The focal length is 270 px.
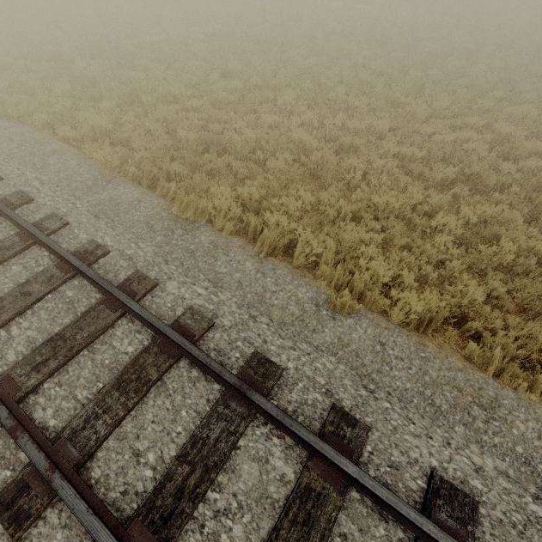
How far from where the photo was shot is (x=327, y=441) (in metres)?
2.80

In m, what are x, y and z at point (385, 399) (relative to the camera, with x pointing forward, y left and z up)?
(3.21, -1.33, -1.51)

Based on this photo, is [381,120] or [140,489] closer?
[140,489]

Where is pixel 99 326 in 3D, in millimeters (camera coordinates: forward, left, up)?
(3477, 2178, -708)

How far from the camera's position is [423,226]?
5879 millimetres

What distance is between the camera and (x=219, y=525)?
7.96 ft

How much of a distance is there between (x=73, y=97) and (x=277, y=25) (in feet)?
40.3

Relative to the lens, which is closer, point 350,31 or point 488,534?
point 488,534

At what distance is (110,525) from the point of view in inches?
91.7

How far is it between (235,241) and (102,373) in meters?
2.77

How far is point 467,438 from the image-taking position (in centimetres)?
307

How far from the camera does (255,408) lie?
9.69 feet

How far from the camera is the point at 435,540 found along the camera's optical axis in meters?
2.28

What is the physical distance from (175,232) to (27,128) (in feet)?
19.7

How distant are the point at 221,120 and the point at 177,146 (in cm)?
178

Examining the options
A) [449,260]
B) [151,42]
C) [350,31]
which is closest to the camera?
[449,260]

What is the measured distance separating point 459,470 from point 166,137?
855cm

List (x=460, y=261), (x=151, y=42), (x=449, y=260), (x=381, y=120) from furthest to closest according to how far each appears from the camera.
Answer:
1. (x=151, y=42)
2. (x=381, y=120)
3. (x=449, y=260)
4. (x=460, y=261)

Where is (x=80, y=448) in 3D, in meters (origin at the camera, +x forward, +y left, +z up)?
(2.68, 1.86, -1.74)

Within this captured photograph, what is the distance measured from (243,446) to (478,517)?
2.26 metres

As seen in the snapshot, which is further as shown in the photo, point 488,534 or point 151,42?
point 151,42

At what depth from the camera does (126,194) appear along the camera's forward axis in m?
5.50

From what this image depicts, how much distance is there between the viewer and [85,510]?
7.44 feet
